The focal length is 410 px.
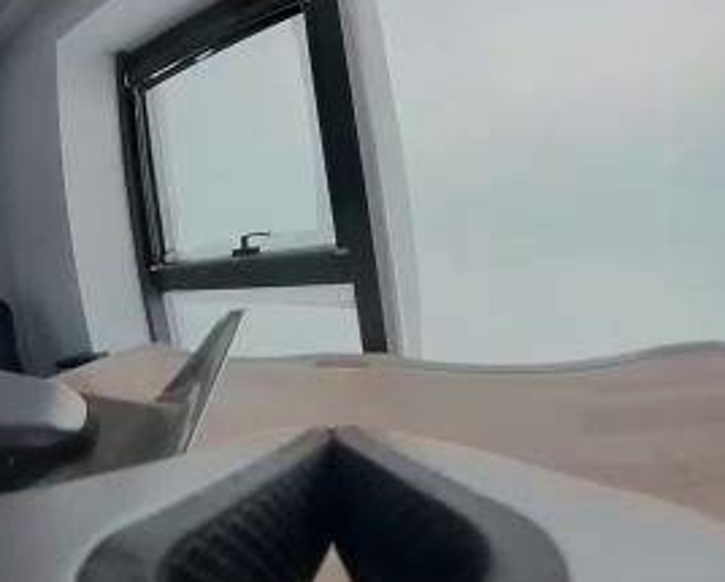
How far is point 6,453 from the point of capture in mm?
121

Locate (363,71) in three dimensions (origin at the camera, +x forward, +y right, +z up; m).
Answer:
(0.994, 0.011, 0.585)

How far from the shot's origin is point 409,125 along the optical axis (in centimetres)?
100.9

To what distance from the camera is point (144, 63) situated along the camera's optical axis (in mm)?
1227

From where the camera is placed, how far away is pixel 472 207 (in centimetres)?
100.2

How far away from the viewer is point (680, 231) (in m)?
0.823

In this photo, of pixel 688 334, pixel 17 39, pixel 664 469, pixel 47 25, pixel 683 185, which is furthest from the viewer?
pixel 17 39

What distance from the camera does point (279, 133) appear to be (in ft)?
3.787

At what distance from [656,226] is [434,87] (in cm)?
63.6

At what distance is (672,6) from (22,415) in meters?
1.235

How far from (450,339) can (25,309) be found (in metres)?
1.669

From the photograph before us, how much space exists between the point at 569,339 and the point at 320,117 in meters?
0.853

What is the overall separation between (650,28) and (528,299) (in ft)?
2.346

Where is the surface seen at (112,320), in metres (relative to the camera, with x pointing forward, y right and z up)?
(1.300, -0.877, -0.127)

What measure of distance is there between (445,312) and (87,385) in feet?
2.934

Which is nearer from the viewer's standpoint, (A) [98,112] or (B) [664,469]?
(B) [664,469]

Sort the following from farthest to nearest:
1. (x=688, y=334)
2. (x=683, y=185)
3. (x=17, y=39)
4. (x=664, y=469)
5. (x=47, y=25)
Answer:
(x=17, y=39) → (x=47, y=25) → (x=688, y=334) → (x=683, y=185) → (x=664, y=469)

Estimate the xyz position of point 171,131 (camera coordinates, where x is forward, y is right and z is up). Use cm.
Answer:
(130.6, -69.2, 56.8)

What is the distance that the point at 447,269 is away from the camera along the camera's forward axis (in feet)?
3.496

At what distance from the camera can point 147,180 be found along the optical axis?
1.355 metres

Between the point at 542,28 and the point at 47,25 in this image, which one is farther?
the point at 47,25

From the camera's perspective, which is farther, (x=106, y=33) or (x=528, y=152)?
(x=106, y=33)

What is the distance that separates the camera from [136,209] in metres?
1.360
